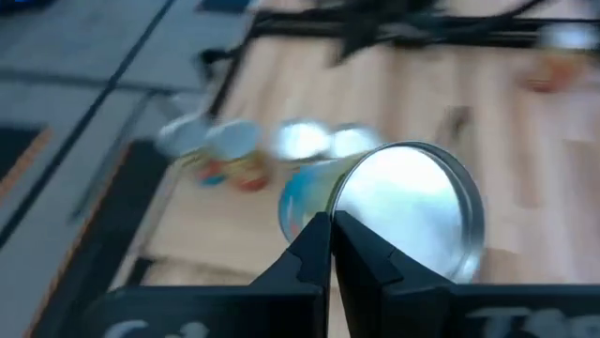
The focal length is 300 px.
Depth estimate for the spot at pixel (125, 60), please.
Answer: about 6.9ft
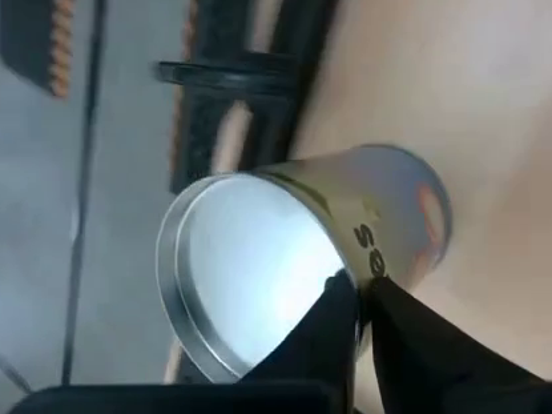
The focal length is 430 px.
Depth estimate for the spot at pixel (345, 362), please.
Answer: about 0.2ft
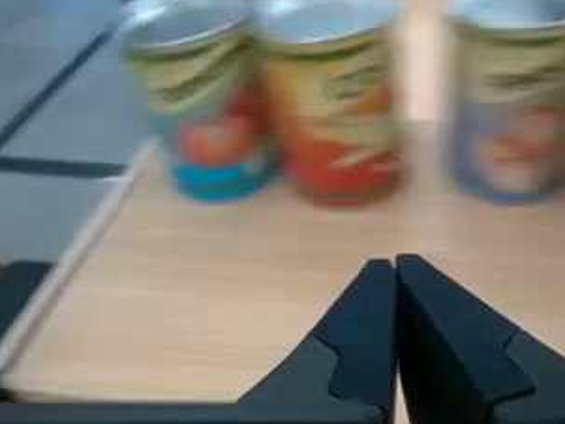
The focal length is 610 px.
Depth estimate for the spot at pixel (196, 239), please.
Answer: about 1.0ft
